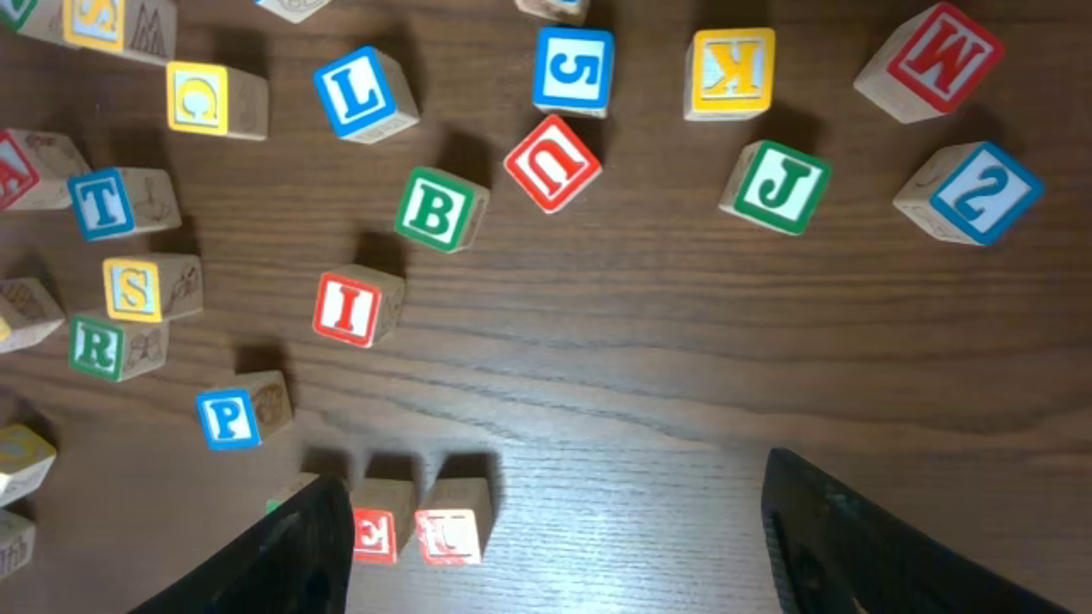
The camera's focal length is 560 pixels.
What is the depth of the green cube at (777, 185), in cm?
21.0
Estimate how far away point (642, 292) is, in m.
0.264
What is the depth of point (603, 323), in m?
0.270
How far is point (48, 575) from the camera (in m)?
0.352
